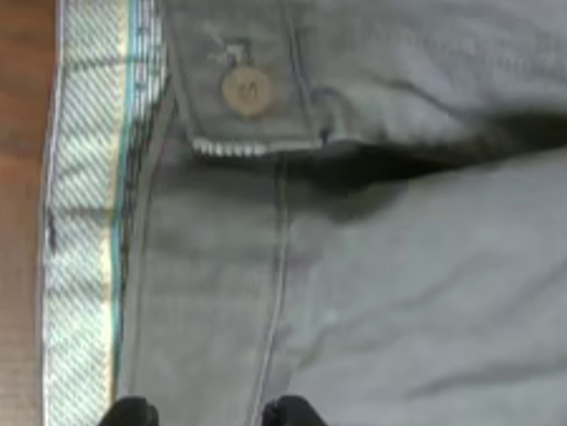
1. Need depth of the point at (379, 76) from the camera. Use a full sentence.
The estimated depth of the point at (379, 76) from the camera is 246 mm.
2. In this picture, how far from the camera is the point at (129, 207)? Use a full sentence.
The depth of the point at (129, 207) is 229 mm.
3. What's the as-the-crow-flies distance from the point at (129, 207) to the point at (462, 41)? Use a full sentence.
Going straight from the point at (129, 207) to the point at (462, 41) covers 114 mm.
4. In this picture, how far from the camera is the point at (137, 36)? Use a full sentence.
The range from the camera to the point at (137, 36) is 228 mm.
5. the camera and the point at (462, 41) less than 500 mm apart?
Yes.
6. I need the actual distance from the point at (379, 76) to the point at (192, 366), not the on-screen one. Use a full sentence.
In the real scene, the point at (379, 76) and the point at (192, 366) are separated by 101 mm, point to point.
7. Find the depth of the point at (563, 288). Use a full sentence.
Measured from the camera, the point at (563, 288) is 261 mm away.
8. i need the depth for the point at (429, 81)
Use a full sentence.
From where the picture was taken, the point at (429, 81) is about 251 mm away.
